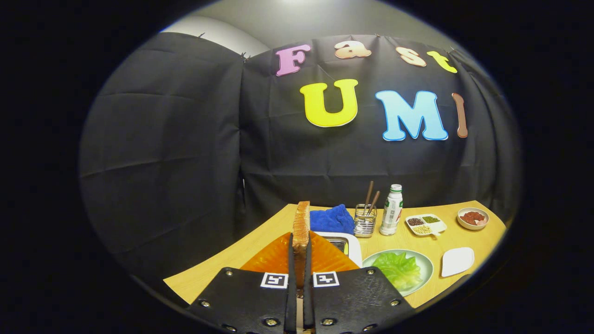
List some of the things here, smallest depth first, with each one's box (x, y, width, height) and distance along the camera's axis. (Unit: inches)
white divided dish: [313, 231, 49, 37], 7.4 in
white bottle: [379, 184, 24, 52], 16.2 in
wire utensil holder: [354, 204, 23, 34], 17.4 in
blue towel: [310, 204, 45, 31], 19.3 in
yellow letter U: [300, 79, 58, 48], 29.4 in

